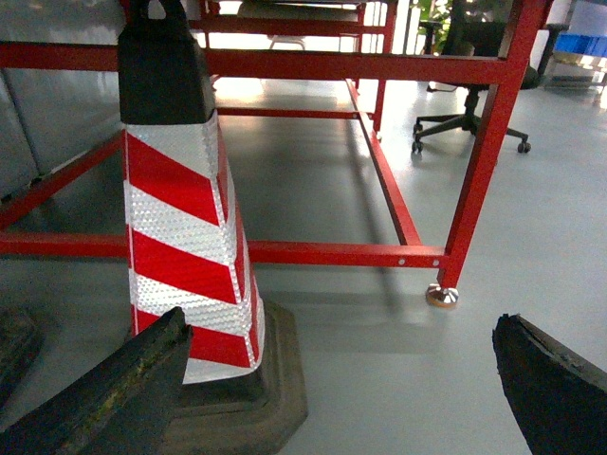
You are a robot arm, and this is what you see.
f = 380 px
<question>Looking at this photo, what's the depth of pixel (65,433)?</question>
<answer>About 61 mm</answer>
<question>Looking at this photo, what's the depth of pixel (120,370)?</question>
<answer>About 75 mm</answer>
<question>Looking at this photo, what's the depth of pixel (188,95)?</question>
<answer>About 444 mm</answer>
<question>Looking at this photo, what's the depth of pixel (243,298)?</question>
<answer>About 563 mm</answer>
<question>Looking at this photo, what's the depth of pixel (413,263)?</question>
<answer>About 890 mm</answer>
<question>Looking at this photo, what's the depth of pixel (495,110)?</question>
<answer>About 680 mm</answer>
